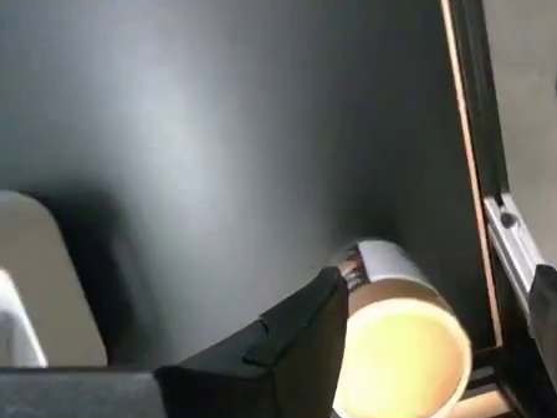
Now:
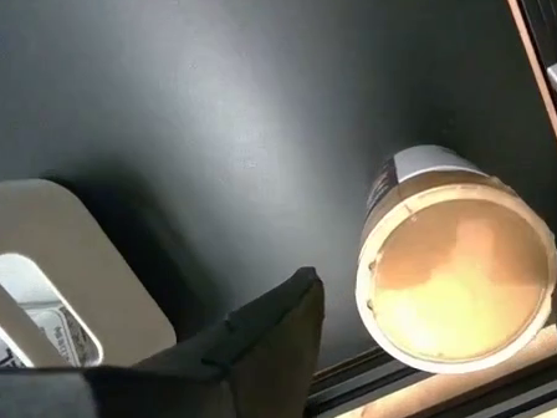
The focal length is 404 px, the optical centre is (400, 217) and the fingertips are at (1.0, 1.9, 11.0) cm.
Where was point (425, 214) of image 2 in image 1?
[389, 320]
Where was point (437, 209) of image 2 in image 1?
[397, 318]
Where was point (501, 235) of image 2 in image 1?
[437, 346]
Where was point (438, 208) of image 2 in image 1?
[398, 317]
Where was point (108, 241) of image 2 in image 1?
[70, 262]
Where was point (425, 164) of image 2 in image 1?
[390, 268]
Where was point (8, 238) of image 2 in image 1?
out of view
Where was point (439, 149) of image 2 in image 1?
[396, 250]
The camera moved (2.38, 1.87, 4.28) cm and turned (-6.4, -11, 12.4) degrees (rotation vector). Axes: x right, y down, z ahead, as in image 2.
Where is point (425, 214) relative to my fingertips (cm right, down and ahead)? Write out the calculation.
Same point in image 1: (389, 320)
Lens distortion: small
Without the rotation = (389, 320) rotated by (6.4, 11, -12.4) degrees = (484, 266)
Shift in x = 484 - 425 = 59 px
Pixels from centre = 484 - 400 = 84 px
Depth = (focal length · move right - pixels from centre · move ahead) / shift = (404 · 2.38 - 84 · 4.28) / 59 = (961.52 - 359.52) / 59 = 602 / 59 = 10.2 cm
Right of the camera = (x - centre x) · depth / focal length = (425 - 400) · 10.2 / 404 = 0.6 cm
Down from the camera = (y - centre y) · depth / focal length = (214 - 217) · 10.2 / 404 = -0.1 cm
Offset = (right, down, depth) - fingertips = (0.6, -0.1, 10.2) - (1.0, 1.9, 11.0) = (-0.4, -2.0, -0.8) cm
Between the fingers? no
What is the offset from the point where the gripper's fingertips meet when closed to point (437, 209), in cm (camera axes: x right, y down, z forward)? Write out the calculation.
Same point in image 1: (397, 318)
Lens distortion: small
Without the rotation = (397, 318) rotated by (6.4, 11, -12.4) degrees = (491, 263)
Shift in x = 491 - 437 = 54 px
Pixels from centre = 491 - 400 = 91 px
Depth = (focal length · move right - pixels from centre · move ahead) / shift = (404 · 2.38 - 91 · 4.28) / 54 = (961.52 - 389.48) / 54 = 572.04 / 54 = 10.6 cm
Right of the camera = (x - centre x) · depth / focal length = (437 - 400) · 10.6 / 404 = 1.0 cm
Down from the camera = (y - centre y) · depth / focal length = (209 - 217) · 10.6 / 404 = -0.2 cm
Offset = (right, down, depth) - fingertips = (1.0, -0.2, 10.6) - (1.0, 1.9, 11.0) = (0.0, -2.1, -0.4) cm
Between the fingers? no
